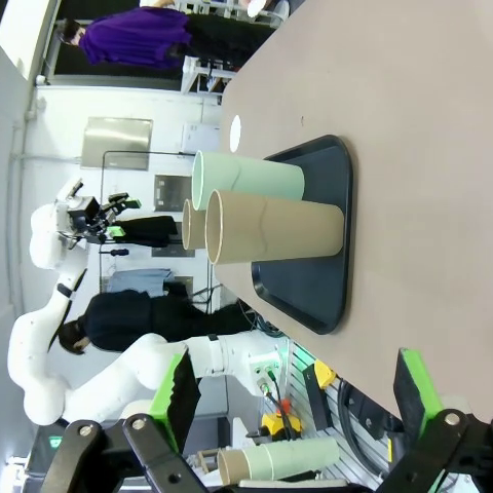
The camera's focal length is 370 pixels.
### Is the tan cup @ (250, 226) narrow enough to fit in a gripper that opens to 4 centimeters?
Nope

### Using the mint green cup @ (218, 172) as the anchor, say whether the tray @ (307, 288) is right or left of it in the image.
Right

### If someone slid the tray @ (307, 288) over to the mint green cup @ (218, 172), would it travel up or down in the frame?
Up

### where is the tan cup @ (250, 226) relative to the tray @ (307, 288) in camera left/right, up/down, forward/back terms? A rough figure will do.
Left 7 centimeters; up 8 centimeters; back 15 centimeters

